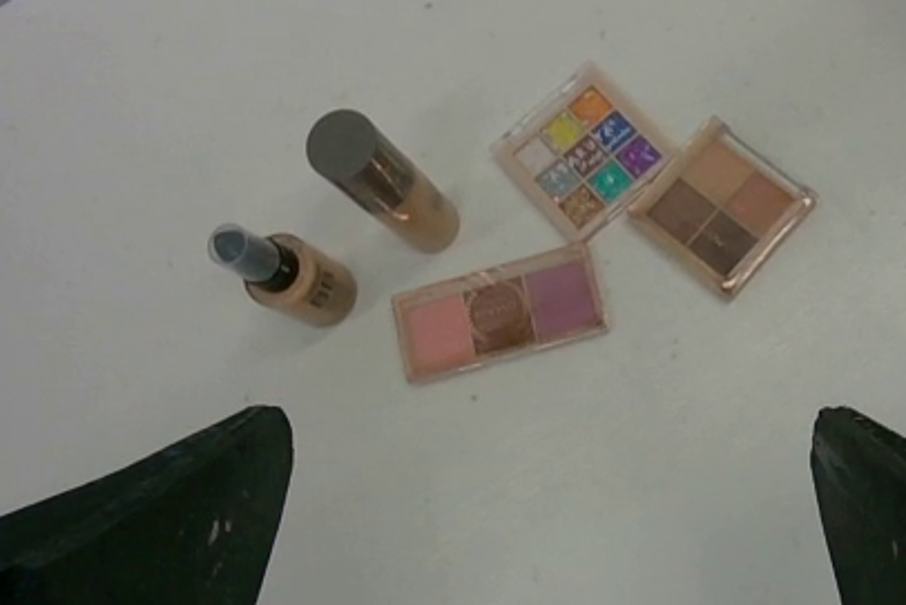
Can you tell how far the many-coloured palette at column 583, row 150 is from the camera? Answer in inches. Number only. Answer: 17.6
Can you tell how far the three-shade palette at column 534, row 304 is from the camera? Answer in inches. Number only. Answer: 17.1
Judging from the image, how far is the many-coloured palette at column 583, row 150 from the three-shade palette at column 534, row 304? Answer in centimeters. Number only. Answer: 8.4
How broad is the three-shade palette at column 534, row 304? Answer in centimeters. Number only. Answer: 4.5
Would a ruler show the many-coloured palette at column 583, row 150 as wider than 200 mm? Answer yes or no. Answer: No.
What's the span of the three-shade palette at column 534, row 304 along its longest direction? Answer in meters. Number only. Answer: 0.105
